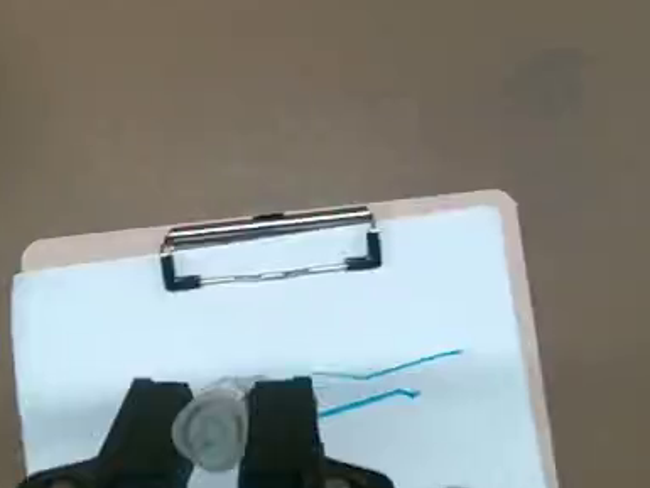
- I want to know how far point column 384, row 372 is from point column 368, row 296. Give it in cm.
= 3.3
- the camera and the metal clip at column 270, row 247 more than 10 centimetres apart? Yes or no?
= yes
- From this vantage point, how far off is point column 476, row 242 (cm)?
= 29.8
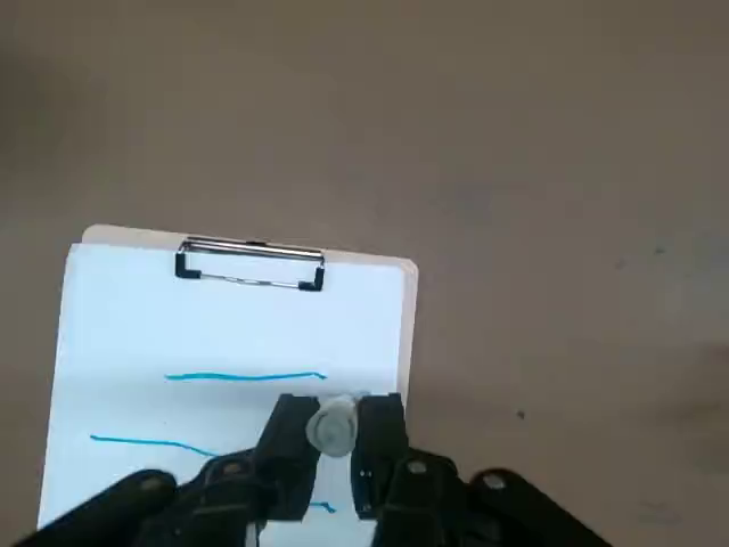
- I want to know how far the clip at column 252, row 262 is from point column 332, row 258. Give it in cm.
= 5.3
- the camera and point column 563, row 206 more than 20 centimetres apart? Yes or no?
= yes
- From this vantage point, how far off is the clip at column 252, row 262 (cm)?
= 29.2
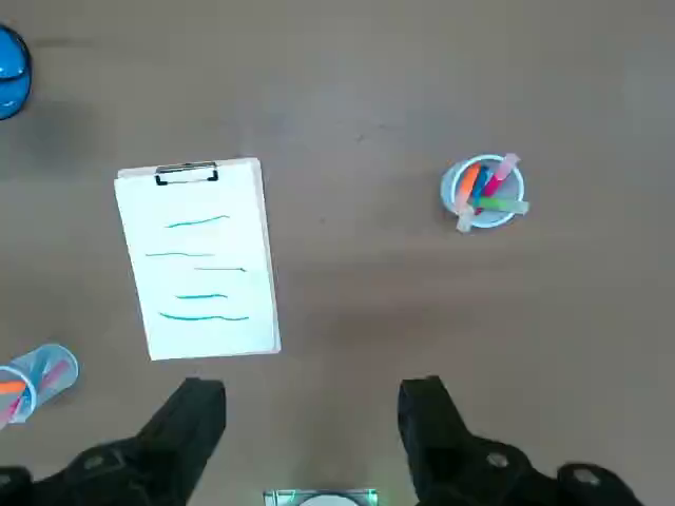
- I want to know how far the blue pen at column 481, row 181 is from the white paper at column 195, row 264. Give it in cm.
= 44.1
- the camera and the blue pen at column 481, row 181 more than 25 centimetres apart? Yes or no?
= yes
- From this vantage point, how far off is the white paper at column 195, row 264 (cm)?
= 64.0
